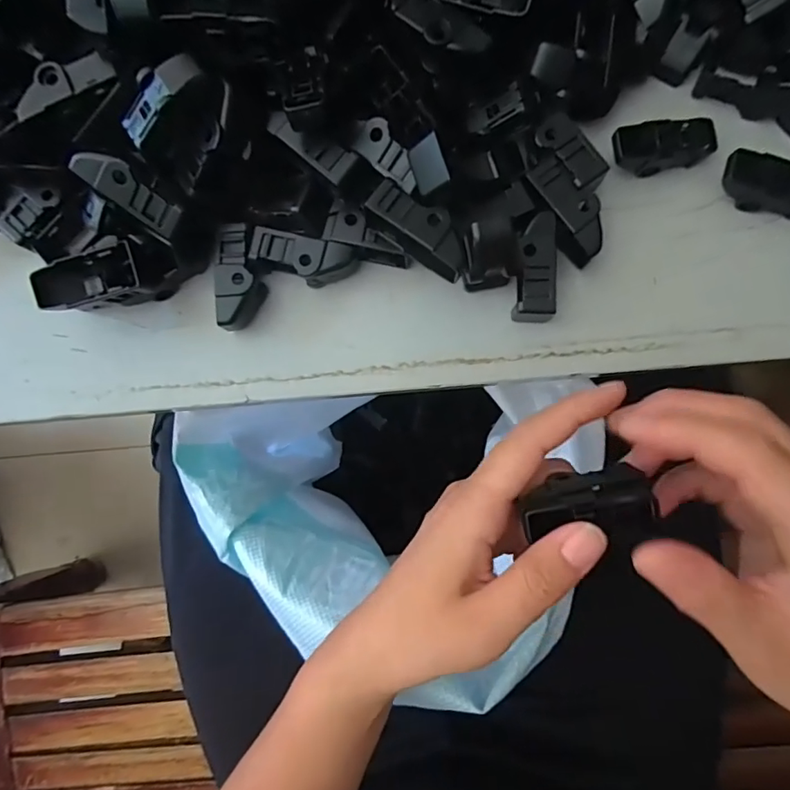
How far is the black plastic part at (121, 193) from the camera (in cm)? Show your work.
Opposite edges: (74, 154), (176, 227)
Physical span ≈ 5.3 cm
Span in the image = √((176 - 74)² + (227 - 154)²) = 125 px
Focal length ≈ 520 px
Distance from the camera = focal length × physical span / span in the image = 520 × 5.3 / 125 = 22.0 cm
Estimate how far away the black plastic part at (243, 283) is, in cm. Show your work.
Opposite edges: (236, 223), (243, 329)
Physical span ≈ 5.1 cm
Span in the image = √((243 - 236)² + (329 - 223)²) = 106 px
Distance from the camera = focal length × physical span / span in the image = 520 × 5.1 / 106 = 25.0 cm
